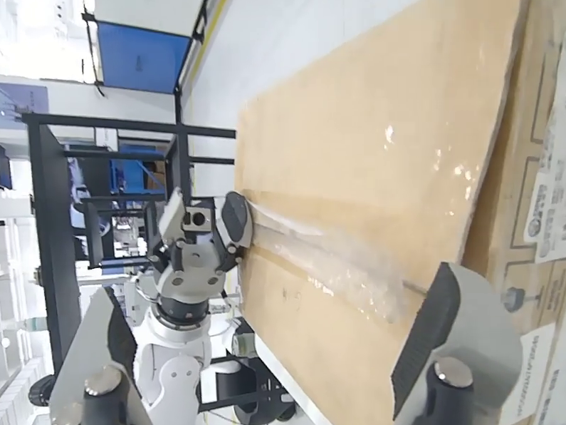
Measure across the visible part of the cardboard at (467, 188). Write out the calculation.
Actual size: about 18.1 cm
Endpoints: (359, 36), (563, 323)
Size in the image = sqrt((563 - 359)^2 + (323 - 36)^2) = 352 px
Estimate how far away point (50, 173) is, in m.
0.797
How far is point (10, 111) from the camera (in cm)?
294.3
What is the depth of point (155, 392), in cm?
43.8
